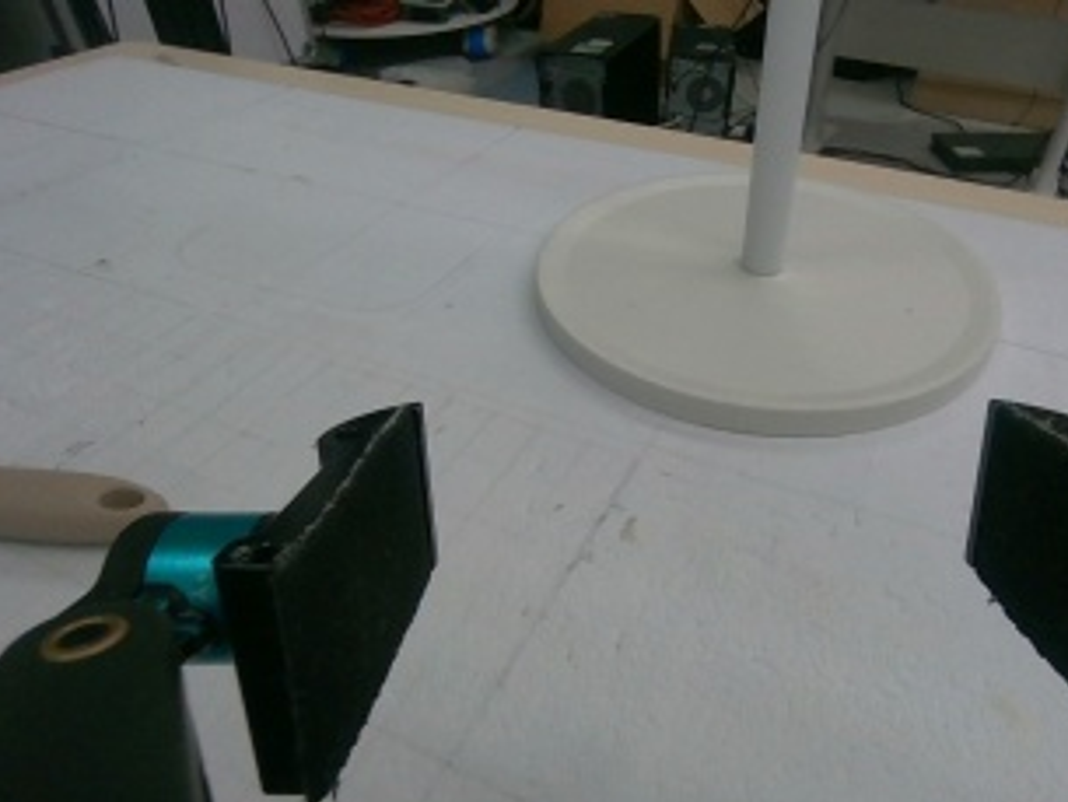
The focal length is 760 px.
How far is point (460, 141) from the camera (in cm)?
49.5
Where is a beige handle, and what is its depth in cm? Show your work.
Location: (12, 502)
Endpoints: (19, 537), (24, 470)
Span in pixels = sqrt((24 - 19)^2 + (537 - 470)^2) = 67 px
Actual span: about 2.1 cm
Distance = focal length * actual span / span in pixels = 760 * 2.1 / 67 = 23.8 cm
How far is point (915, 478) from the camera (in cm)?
26.4
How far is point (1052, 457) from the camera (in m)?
0.086
